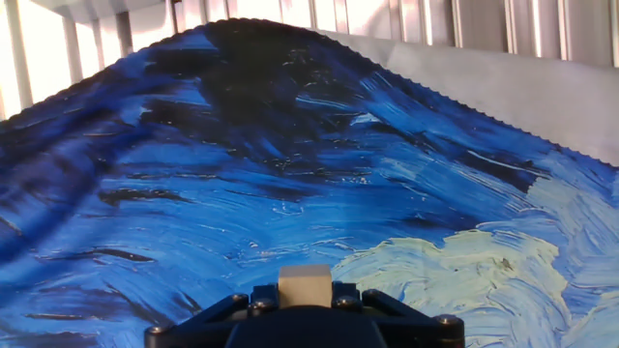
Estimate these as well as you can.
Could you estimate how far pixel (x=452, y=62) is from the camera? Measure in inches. roughly 12.0 inches
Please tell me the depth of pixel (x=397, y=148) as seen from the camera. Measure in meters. roughly 0.328 meters
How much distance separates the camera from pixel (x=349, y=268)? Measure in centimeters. roughly 33.5 centimeters
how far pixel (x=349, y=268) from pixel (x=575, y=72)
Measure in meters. roughly 0.217 meters
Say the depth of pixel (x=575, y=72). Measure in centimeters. roughly 31.5 centimeters
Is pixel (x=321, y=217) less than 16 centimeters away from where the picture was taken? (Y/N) N
